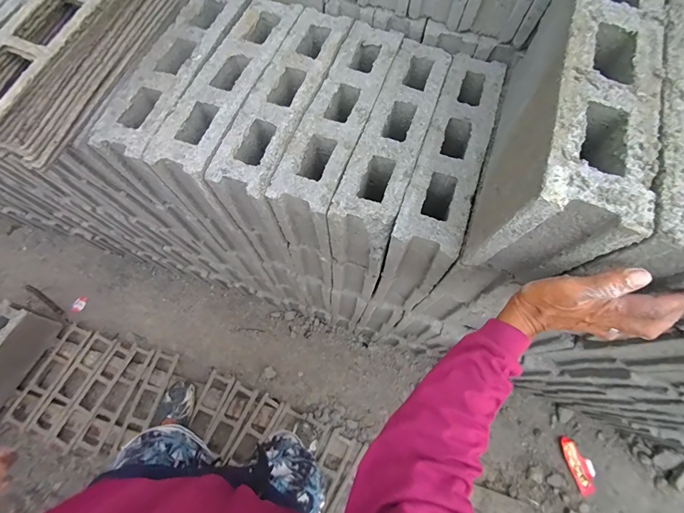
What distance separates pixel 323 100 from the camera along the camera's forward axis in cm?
58.0

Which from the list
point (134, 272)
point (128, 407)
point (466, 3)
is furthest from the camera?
point (134, 272)

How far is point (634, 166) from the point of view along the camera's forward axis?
0.31 meters

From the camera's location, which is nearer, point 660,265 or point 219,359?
point 660,265

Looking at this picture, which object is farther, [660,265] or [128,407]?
[128,407]

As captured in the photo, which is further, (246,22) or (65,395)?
(65,395)

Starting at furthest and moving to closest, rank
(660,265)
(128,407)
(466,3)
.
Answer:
(128,407)
(466,3)
(660,265)

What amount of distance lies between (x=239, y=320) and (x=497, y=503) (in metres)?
1.20

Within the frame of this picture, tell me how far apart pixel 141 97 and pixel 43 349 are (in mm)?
1279

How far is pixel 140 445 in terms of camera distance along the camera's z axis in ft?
2.45

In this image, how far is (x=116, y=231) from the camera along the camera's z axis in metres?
1.13

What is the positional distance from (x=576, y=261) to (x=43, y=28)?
77.4 cm

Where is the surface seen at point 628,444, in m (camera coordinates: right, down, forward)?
(1.109, 0.727, 1.334)

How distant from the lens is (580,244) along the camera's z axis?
0.34 metres

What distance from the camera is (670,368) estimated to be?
1.819 feet

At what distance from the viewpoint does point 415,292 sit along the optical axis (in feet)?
2.29

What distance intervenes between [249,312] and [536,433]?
4.082 feet

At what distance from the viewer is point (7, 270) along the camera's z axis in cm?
151.8

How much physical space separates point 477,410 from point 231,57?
2.150ft

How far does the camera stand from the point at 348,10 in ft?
2.13

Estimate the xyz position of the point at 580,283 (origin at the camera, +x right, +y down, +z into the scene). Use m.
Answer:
(0.235, 0.027, 0.340)

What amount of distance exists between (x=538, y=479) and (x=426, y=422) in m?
1.32

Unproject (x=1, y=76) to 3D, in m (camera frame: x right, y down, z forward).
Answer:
(-0.473, -0.251, 0.479)
